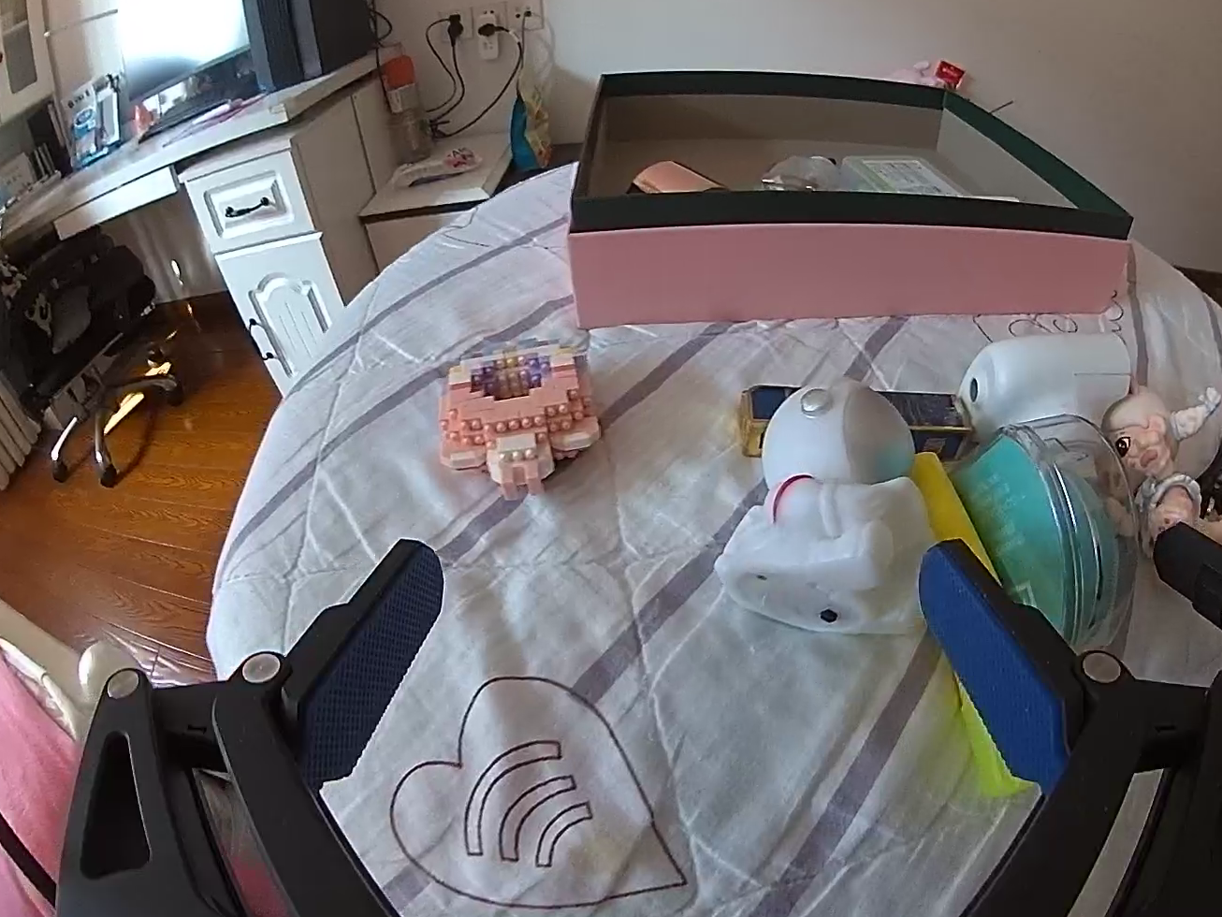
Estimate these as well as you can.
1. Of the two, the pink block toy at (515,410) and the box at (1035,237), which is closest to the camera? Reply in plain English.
Closer: the pink block toy
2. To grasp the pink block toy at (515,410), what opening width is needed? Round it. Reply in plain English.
Maybe 5 cm.
